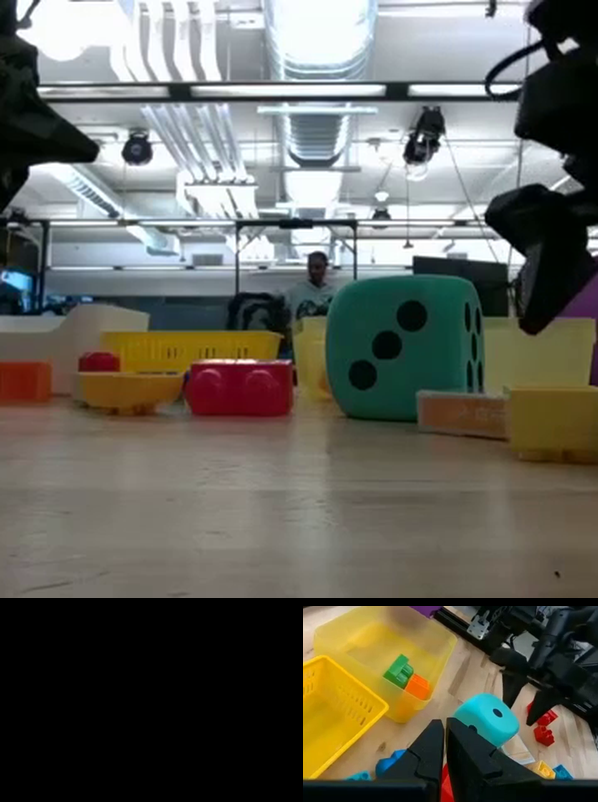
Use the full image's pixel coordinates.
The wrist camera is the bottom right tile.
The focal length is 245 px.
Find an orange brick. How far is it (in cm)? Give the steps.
Pixel: (417, 687)
Edge pixels: (408, 680), (430, 694)
Size in pixels = sqrt((430 - 408)^2 + (694 - 680)^2) = 26 px
Actual size: about 3.8 cm
Depth = focal length * actual size / size in pixels = 245 * 3.8 / 26 = 35.8 cm
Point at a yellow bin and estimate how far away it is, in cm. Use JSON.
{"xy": [376, 631], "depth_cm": 52.3}
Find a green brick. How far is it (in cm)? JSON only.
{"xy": [398, 669], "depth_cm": 40.9}
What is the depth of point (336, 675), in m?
0.319
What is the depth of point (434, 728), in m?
0.093
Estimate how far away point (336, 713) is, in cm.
33.4
